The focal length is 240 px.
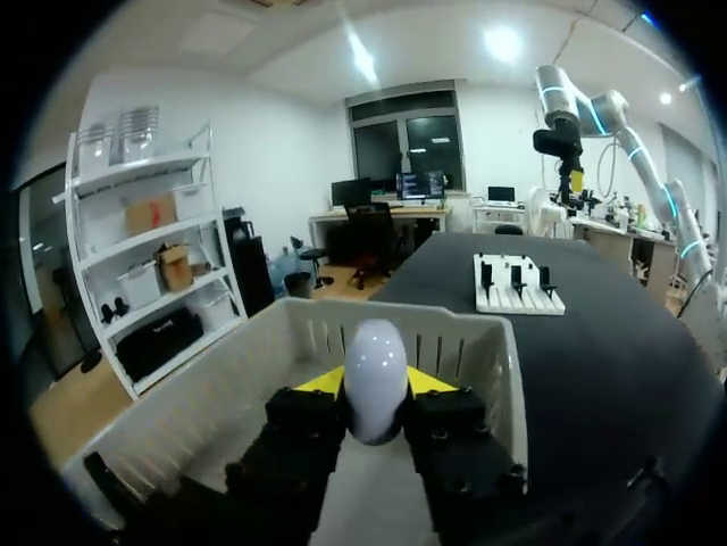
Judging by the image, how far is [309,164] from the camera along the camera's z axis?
9.229ft

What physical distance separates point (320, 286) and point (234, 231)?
113.1 cm

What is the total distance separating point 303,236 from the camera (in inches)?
113.62

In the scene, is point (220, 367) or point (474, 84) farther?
point (474, 84)

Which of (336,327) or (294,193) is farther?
(294,193)

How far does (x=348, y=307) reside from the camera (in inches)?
9.27

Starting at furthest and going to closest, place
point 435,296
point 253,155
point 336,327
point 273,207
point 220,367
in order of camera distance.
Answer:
1. point 273,207
2. point 253,155
3. point 435,296
4. point 336,327
5. point 220,367

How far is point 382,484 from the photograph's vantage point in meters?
0.124

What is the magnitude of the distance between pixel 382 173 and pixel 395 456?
3.626 metres

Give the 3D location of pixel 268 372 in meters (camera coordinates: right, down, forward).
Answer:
(-0.113, 0.101, 0.224)

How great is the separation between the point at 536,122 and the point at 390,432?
352.0 centimetres

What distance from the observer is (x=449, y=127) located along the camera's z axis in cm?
268.4

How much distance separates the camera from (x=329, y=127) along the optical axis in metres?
3.028

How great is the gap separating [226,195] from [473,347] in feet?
7.785

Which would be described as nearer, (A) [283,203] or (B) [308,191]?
(A) [283,203]

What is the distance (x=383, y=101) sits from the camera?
2.871 m

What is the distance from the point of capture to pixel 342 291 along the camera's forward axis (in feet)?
7.868

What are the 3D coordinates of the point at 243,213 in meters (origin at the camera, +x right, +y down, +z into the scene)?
(-1.215, -0.603, 1.933)

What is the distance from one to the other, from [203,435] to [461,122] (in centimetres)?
347.6

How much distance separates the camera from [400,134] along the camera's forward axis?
3.009m

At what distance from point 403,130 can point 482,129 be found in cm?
112.5

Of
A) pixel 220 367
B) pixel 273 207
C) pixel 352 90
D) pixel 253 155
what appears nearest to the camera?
pixel 220 367

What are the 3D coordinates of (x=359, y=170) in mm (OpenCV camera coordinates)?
(-231, -1688, 3471)
